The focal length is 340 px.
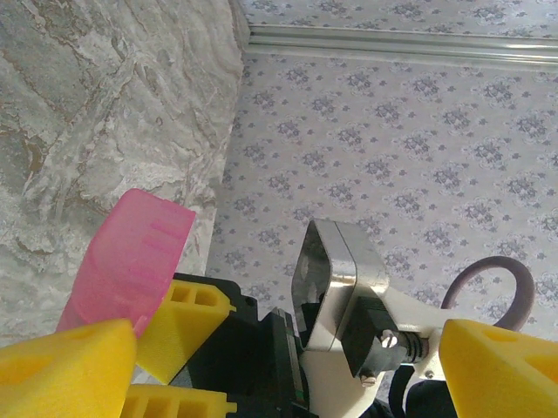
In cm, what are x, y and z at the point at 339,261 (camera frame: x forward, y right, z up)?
(11.8, 1.9, -1.8)

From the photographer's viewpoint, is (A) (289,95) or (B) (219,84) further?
(A) (289,95)

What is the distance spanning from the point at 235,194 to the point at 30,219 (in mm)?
464

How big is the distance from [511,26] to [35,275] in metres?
0.774

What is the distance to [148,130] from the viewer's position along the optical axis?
42.4 centimetres

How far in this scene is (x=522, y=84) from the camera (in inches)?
24.91

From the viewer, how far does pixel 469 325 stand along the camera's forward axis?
0.083m

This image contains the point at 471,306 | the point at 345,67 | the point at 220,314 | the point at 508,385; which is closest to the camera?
the point at 508,385

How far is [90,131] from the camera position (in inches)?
13.25

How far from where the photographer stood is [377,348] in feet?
0.349

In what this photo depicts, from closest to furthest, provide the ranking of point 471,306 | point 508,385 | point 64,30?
point 508,385 < point 64,30 < point 471,306

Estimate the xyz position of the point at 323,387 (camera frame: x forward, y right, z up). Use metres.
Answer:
(0.140, 0.017, -0.074)

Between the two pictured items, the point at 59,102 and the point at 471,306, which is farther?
the point at 471,306

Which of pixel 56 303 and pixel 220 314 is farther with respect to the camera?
pixel 56 303

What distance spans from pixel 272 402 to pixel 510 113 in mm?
708

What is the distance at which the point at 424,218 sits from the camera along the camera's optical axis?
658 millimetres

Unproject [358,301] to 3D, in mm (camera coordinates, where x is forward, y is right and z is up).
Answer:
(118, 26, -32)

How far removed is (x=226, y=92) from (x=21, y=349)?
23.86 inches

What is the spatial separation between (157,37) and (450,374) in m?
0.453

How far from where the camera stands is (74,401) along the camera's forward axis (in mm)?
68

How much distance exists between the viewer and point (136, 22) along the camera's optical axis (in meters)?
0.372

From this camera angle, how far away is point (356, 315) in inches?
4.62

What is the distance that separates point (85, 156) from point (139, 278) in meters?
0.303
